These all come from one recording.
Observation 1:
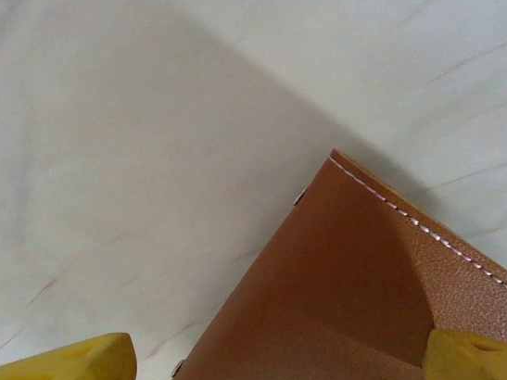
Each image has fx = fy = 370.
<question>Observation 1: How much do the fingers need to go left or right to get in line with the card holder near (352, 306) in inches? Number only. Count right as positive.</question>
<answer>0.7</answer>
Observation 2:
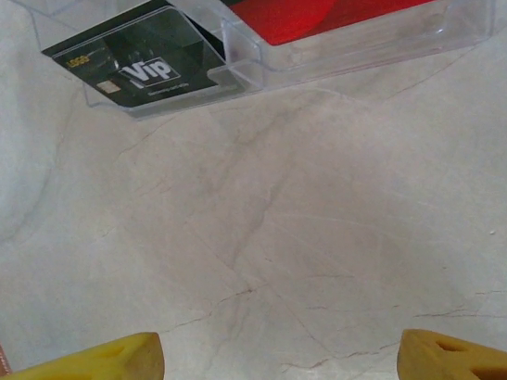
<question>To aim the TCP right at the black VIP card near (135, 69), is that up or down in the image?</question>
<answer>up</answer>
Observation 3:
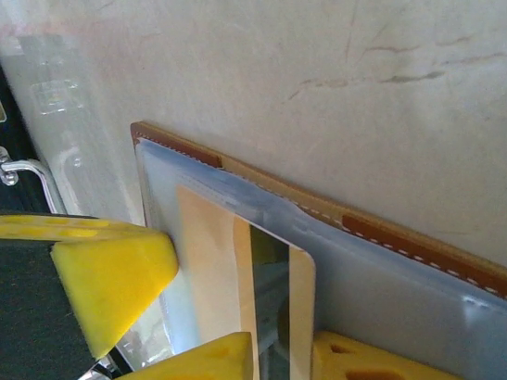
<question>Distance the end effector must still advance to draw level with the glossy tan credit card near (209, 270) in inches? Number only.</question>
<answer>1.1</answer>
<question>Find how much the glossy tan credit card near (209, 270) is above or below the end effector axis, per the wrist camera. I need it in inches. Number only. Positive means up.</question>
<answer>0.2</answer>
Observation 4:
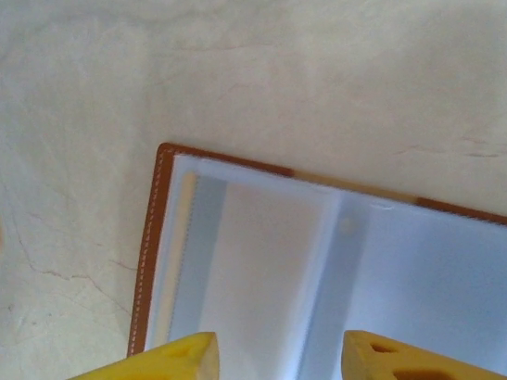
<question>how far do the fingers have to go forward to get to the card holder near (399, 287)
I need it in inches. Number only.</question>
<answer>1.3</answer>
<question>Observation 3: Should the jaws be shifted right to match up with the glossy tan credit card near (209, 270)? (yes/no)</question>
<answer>no</answer>
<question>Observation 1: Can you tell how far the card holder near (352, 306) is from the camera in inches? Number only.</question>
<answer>3.7</answer>
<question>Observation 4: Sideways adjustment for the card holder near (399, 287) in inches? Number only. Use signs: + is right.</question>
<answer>1.6</answer>
